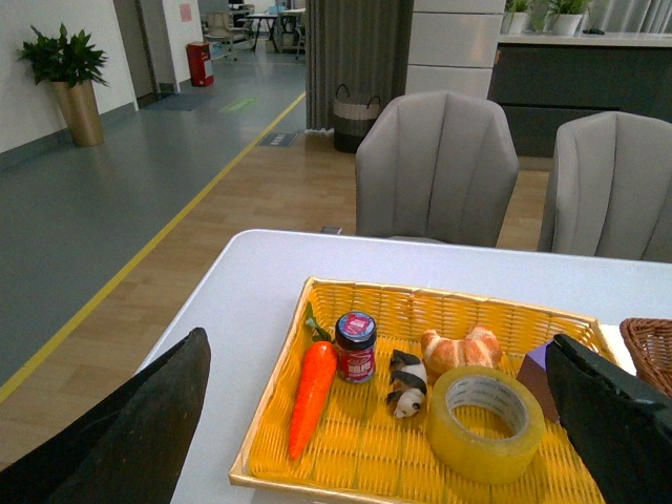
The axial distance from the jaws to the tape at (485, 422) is 23.3 centimetres.
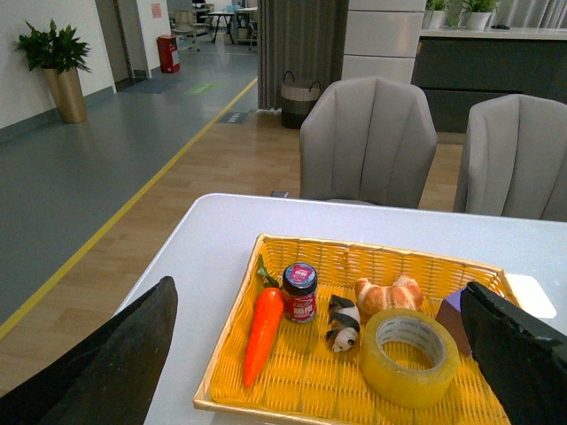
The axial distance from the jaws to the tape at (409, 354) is 23.5 centimetres.
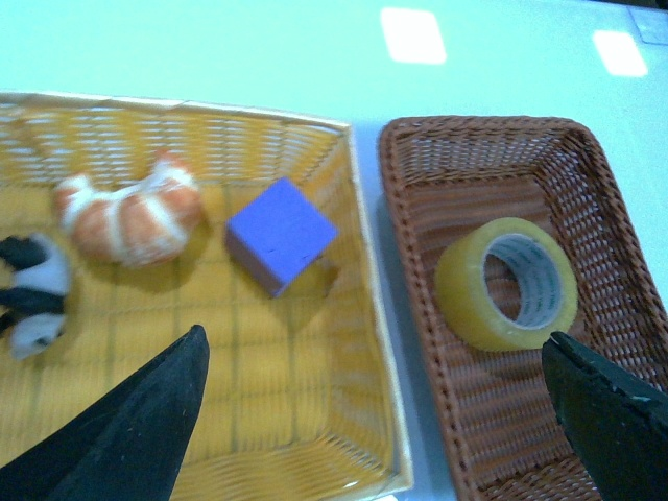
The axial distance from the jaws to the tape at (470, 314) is 18.2 centimetres.
